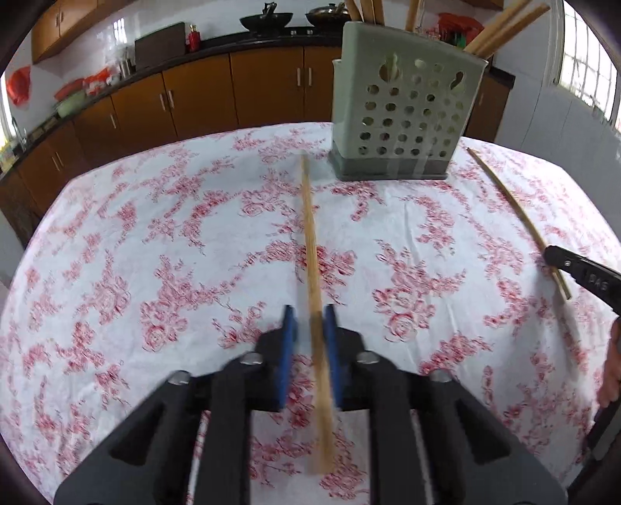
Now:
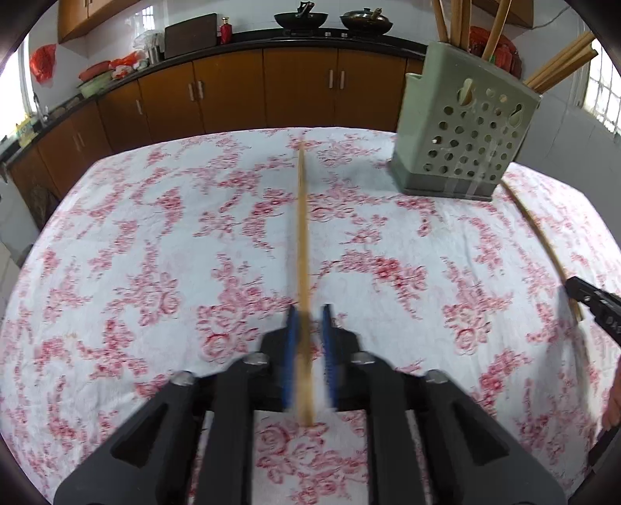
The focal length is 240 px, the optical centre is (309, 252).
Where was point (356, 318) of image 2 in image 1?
[276, 307]
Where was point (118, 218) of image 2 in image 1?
[85, 232]
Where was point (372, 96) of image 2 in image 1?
hidden
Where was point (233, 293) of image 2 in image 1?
[168, 288]
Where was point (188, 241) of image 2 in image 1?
[138, 246]
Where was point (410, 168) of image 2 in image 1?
[343, 153]
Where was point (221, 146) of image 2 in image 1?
[173, 155]
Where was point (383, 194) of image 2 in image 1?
[319, 183]
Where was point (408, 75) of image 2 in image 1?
[334, 61]
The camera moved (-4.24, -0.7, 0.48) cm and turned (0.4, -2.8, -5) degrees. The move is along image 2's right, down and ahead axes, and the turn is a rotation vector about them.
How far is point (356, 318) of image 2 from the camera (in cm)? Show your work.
In image 1: (276, 307)
Lens distortion: small
With the camera's turn undone = (276, 307) rotated by (-0.4, 2.8, 5) degrees = (283, 306)
Shift in x = 283 - 356 = -73 px
Pixels from centre = 283 - 309 = -26 px
Depth = (focal length * move right - pixels from centre * move ahead) / shift = (240 * (-4.24) - (-26) * 0.48) / (-73) = (-1017.6 - (-12.48)) / (-73) = -1005.12 / (-73) = 13.8 cm
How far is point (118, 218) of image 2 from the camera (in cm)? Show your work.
In image 1: (85, 232)
Lens distortion: too large to triangulate
Estimated depth ~ 18.0 cm
